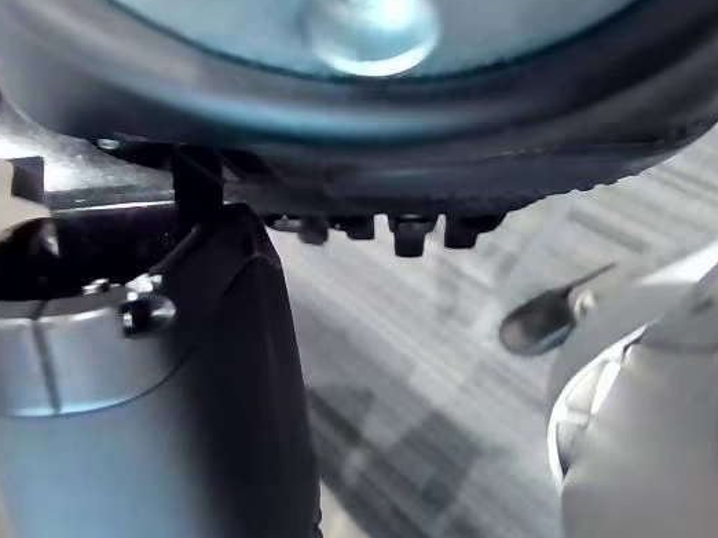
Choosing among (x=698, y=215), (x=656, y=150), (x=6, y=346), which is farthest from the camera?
(x=698, y=215)

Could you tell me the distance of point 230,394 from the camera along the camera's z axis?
5.7cm

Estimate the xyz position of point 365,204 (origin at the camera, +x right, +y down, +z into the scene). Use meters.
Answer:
(0.001, -0.012, 0.079)

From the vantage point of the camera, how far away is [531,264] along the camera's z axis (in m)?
0.592

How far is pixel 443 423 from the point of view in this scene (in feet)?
2.017

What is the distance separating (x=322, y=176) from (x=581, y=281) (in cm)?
58.2

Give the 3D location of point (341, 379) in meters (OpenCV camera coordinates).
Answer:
(-0.028, 0.176, 0.666)

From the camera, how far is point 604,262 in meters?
0.558

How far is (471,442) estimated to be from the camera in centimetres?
60.3

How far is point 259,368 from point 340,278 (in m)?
0.623

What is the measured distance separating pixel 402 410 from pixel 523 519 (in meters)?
0.209

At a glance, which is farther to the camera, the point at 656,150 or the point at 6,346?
the point at 656,150

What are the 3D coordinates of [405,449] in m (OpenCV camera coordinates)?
(0.068, 0.268, 0.627)

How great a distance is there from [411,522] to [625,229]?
0.503 meters

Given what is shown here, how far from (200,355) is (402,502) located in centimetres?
66.3

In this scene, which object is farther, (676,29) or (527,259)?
(527,259)

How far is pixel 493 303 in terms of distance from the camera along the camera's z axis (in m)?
0.608

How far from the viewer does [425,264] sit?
0.644 m

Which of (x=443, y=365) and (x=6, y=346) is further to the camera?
(x=443, y=365)

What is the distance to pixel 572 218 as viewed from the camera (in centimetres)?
57.8

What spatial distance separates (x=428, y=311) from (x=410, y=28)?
606 millimetres

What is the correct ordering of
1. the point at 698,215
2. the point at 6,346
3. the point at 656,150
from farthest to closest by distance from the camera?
the point at 698,215 > the point at 656,150 > the point at 6,346

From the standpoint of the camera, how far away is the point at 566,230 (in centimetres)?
58.0
